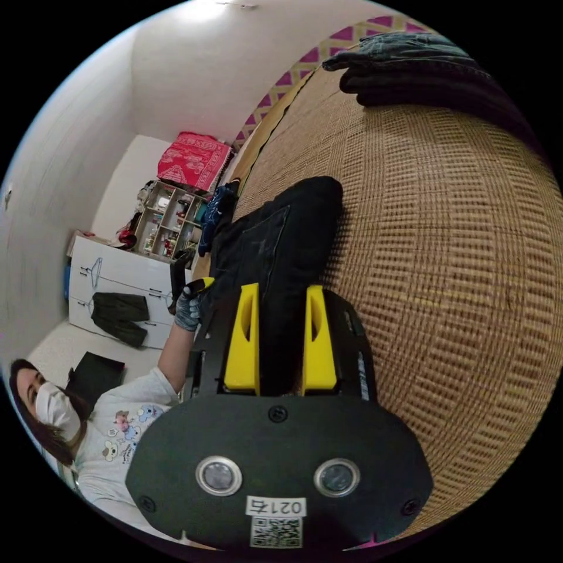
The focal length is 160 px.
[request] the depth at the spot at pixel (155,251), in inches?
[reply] About 91.0 in
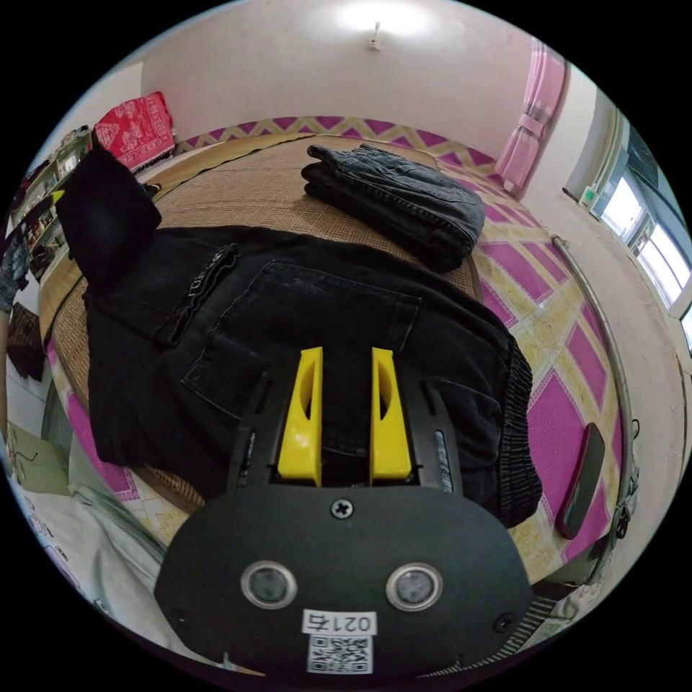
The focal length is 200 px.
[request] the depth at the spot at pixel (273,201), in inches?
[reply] About 13.5 in
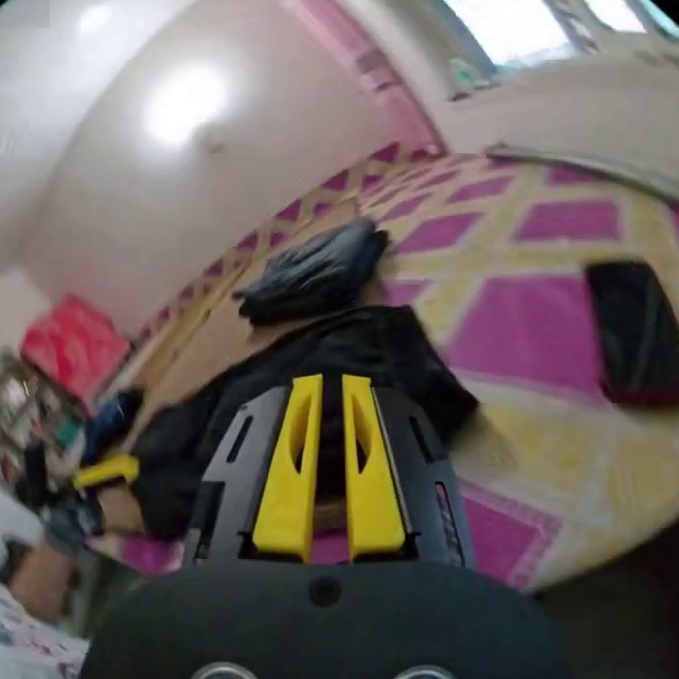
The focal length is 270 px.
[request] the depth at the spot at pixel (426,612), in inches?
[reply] About 1.3 in
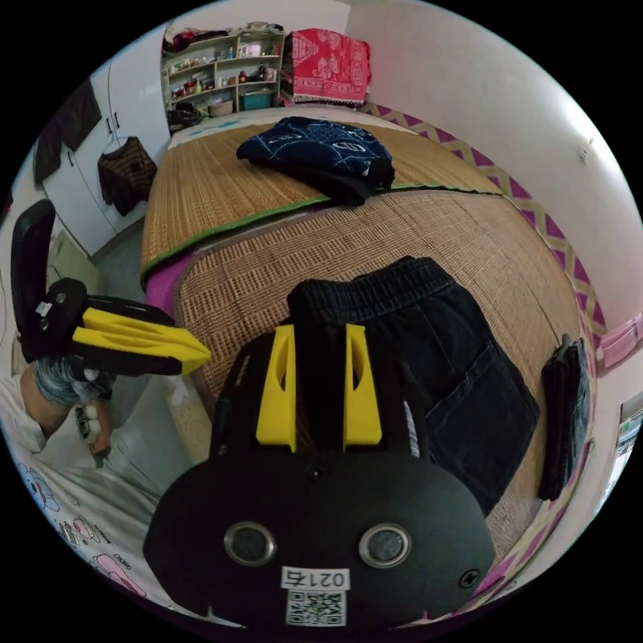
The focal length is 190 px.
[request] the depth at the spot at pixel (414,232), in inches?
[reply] About 13.5 in
